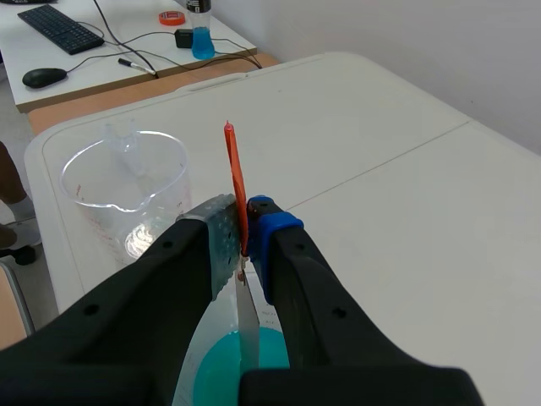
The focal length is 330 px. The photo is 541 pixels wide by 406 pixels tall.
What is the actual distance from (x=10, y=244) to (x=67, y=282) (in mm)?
1212

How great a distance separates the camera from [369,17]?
0.69 meters

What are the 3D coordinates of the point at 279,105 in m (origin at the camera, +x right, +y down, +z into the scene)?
(0.005, -0.137, 0.473)

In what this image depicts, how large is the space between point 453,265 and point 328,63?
0.40 metres

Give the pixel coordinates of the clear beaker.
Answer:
[127, 193]

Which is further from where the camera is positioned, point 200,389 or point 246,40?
point 246,40

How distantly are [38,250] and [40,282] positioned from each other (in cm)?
15.4

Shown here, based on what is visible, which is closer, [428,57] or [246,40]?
[428,57]

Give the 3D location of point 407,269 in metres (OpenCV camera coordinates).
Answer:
(0.121, 0.063, 0.303)

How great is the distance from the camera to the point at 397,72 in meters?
0.69

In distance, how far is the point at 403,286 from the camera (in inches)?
11.47

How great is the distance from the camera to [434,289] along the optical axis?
0.951ft

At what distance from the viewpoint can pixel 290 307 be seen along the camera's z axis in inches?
3.28

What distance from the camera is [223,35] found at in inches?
43.65

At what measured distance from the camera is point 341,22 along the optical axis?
0.76 meters

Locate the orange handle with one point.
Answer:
[235, 181]

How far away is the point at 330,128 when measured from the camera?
0.44 m

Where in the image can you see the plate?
(248, 326)

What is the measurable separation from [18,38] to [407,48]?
1.16 metres

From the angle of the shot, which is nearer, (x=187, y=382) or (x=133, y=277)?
(x=133, y=277)

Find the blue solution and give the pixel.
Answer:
(240,372)
